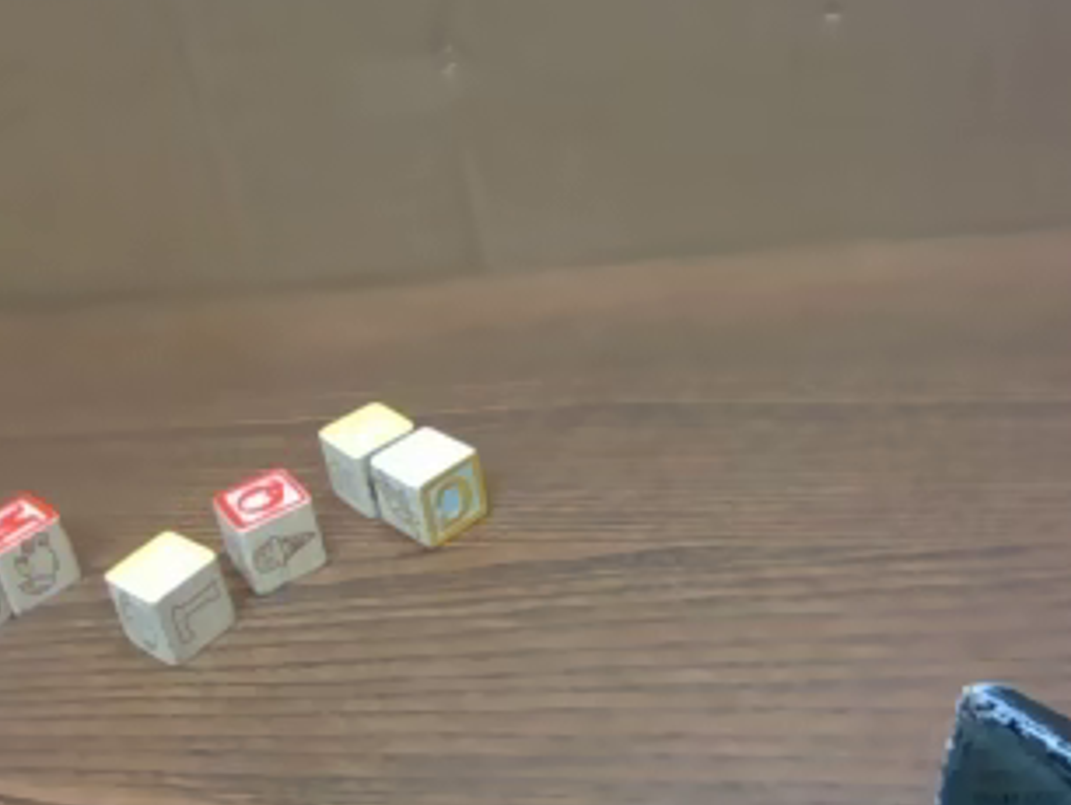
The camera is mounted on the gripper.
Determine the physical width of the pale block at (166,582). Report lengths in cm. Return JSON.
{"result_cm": 3.8}
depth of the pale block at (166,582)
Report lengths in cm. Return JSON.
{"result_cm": 38.9}
